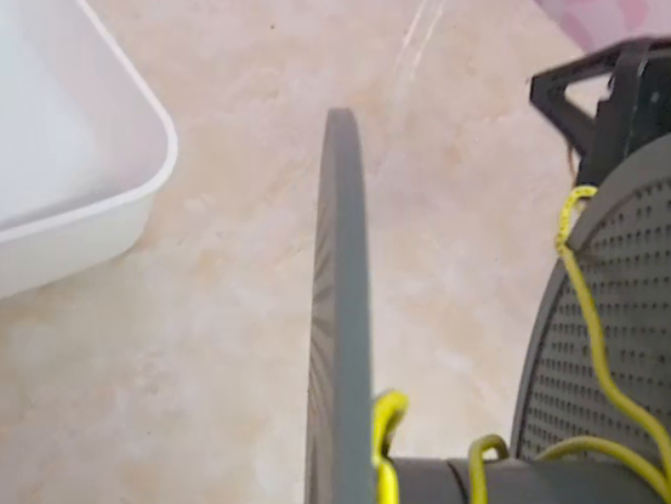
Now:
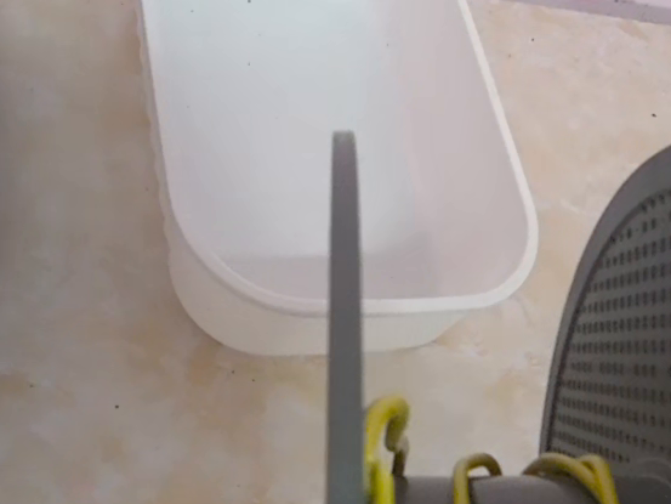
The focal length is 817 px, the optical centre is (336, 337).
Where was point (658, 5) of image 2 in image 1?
out of view
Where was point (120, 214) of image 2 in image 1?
out of view
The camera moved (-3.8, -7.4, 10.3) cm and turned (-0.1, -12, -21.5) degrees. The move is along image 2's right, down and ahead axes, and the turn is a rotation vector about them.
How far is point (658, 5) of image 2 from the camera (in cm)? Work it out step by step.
In image 1: out of view, so can't triangulate
Estimated depth ≈ 62.5 cm
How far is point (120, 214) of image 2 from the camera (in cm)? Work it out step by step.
In image 1: out of view, so can't triangulate
Estimated depth ≈ 36.8 cm
